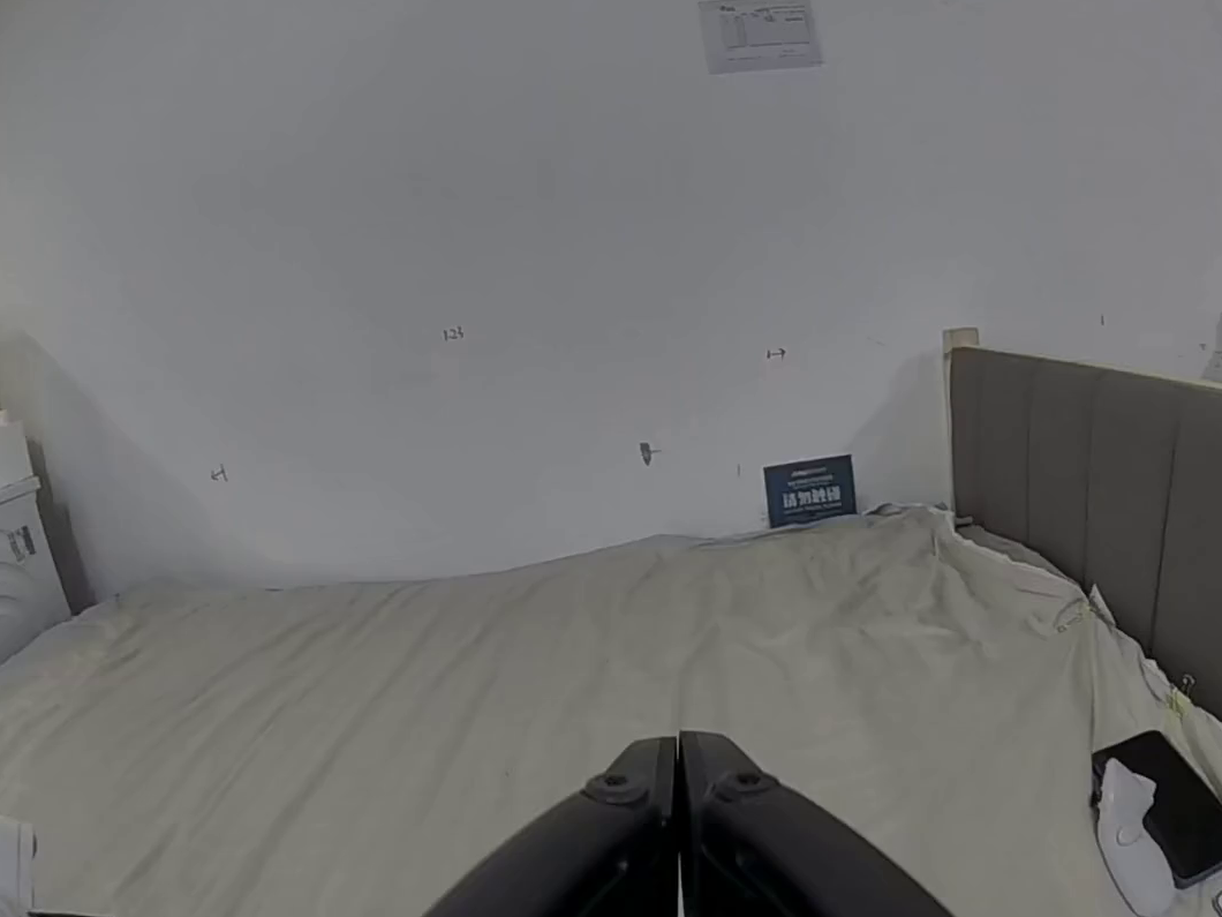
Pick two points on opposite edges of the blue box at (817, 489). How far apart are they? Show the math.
Actual size: about 18.1 cm
Edge pixels: (766, 498), (854, 484)
Size in the image = sqrt((854 - 766)^2 + (498 - 484)^2) = 89 px
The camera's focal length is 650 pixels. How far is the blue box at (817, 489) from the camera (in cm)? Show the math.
Distance = focal length * actual size / size in the image = 650 * 18.1 / 89 = 132.2 cm
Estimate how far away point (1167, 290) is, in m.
1.224
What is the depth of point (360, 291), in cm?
118.6
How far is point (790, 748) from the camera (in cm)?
59.7
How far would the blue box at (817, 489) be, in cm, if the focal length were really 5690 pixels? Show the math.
Distance = focal length * actual size / size in the image = 5690 * 18.1 / 89 = 1157.2 cm
